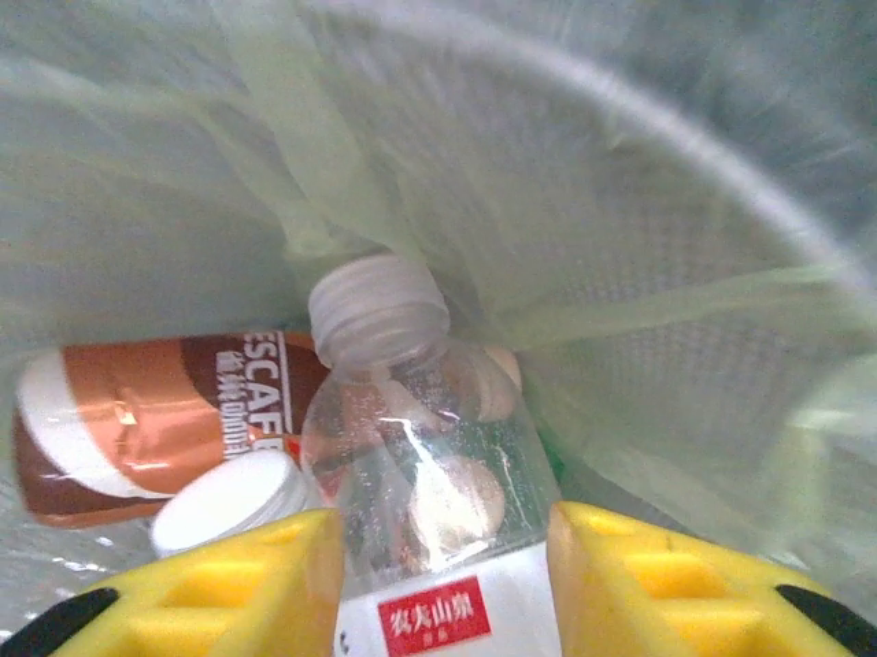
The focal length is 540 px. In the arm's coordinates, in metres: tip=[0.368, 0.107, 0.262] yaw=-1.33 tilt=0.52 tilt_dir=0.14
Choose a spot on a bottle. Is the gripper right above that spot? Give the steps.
Bottle: at (421, 445)
Where the gripper would land: (439, 500)
Offset right in the image ≈ -0.003 m
Offset up in the image ≈ 0.011 m
Image right, in the arm's axes = (cos(yaw), sin(yaw)) = (cos(-1.33), sin(-1.33)) = (0.238, -0.971)
Image up, in the arm's axes = (-sin(yaw), cos(yaw)) = (0.971, 0.238)
Move = offset right × image right + offset up × image up = -0.003 × (0.238, -0.971) + 0.011 × (0.971, 0.238) = (0.010, 0.006) m
Target = tip + move = (0.368, 0.107) + (0.010, 0.006) = (0.378, 0.113) m
Distance to move = √(0.010² + 0.006²) = 0.012 m
Lined up (within 0.02 m)? 0.012 < 0.02, so yes
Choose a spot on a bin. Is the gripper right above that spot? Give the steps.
Bin: at (632, 190)
Where the gripper would land: (439, 500)
Offset right in the image ≈ 0.025 m
Offset up in the image ≈ 0.052 m
Image right, in the arm's axes = (cos(yaw), sin(yaw)) = (cos(-1.33), sin(-1.33)) = (0.238, -0.971)
Image up, in the arm's axes = (-sin(yaw), cos(yaw)) = (0.971, 0.238)
Move = offset right × image right + offset up × image up = 0.025 × (0.238, -0.971) + 0.052 × (0.971, 0.238) = (0.056, -0.012) m
Target = tip + move = (0.368, 0.107) + (0.056, -0.012) = (0.424, 0.095) m
Distance to move = √(0.056² + (-0.012)²) = 0.057 m
Lined up (within 0.02 m)? 0.057 ≥ 0.02, so no
